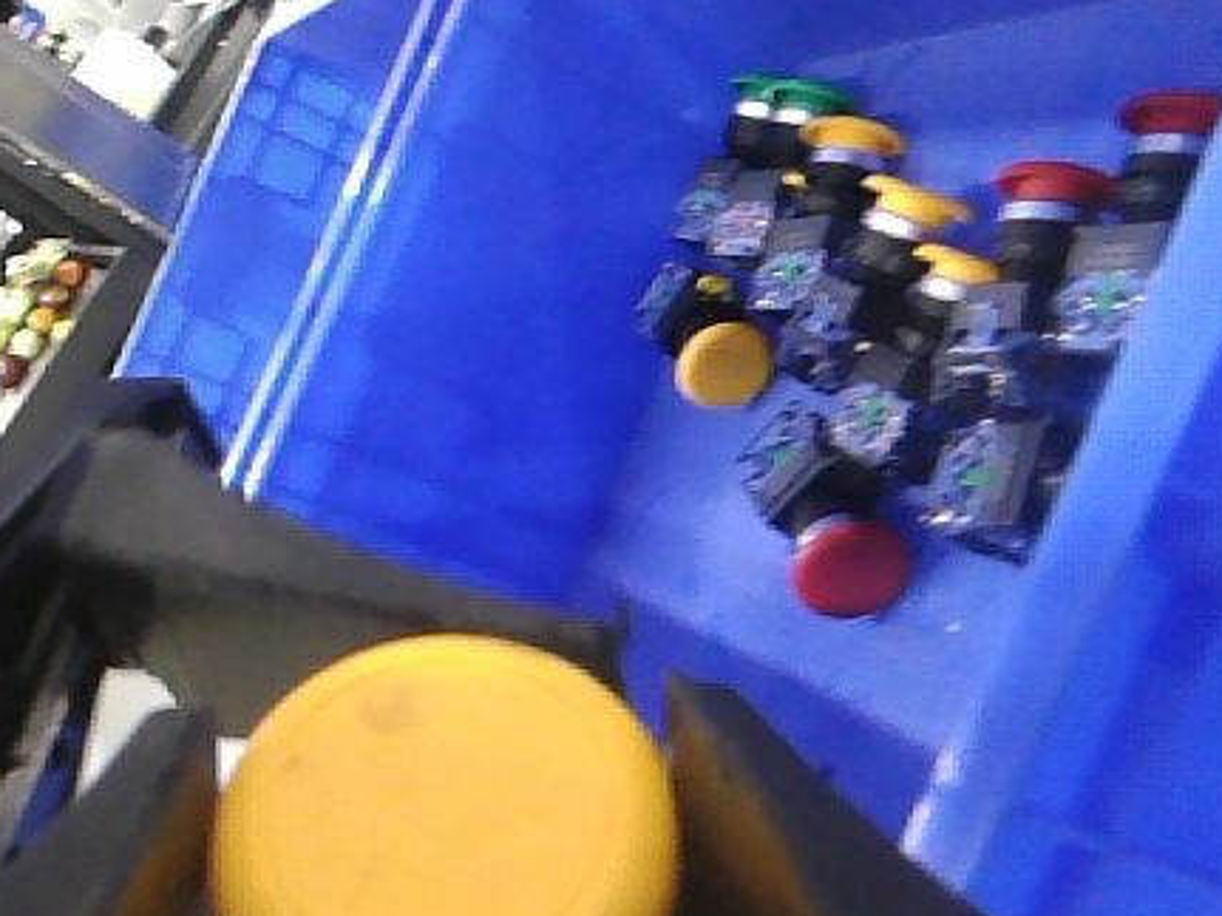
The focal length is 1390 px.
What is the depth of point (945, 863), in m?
0.20
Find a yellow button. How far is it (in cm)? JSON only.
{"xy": [443, 855], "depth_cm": 9.2}
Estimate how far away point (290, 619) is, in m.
0.16
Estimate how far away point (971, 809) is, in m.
0.20
